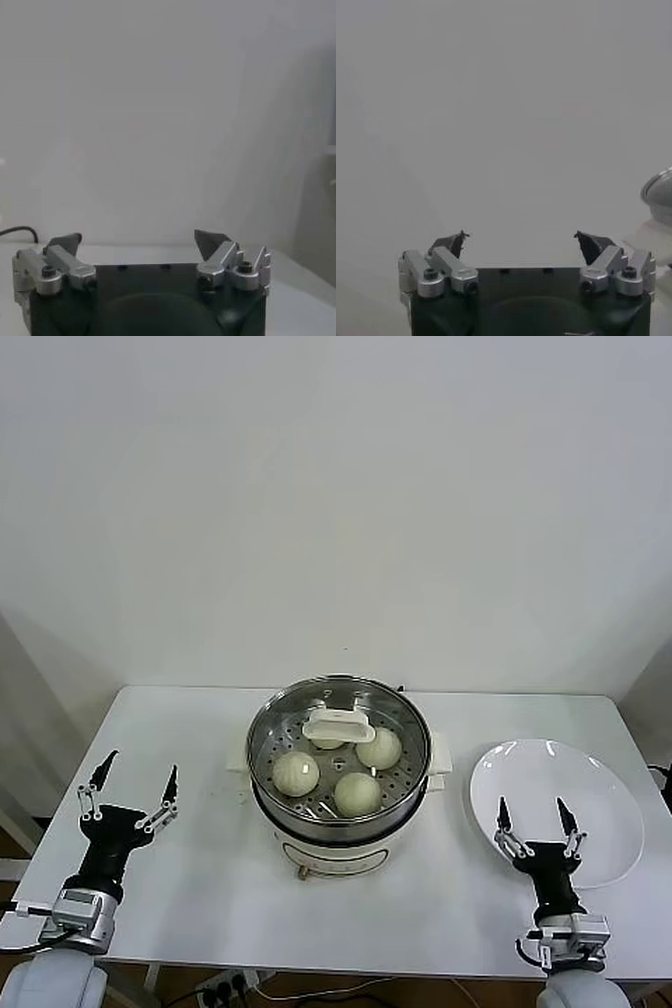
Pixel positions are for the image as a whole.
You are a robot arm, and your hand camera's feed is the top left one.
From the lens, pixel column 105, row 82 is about 59 centimetres away.
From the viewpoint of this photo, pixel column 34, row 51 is 55 centimetres away.
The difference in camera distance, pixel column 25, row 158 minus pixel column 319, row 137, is -13 centimetres.
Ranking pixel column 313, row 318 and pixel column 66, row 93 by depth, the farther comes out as pixel column 66, row 93.
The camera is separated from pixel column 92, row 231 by 60 centimetres.
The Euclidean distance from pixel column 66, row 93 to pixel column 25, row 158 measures 15 centimetres.
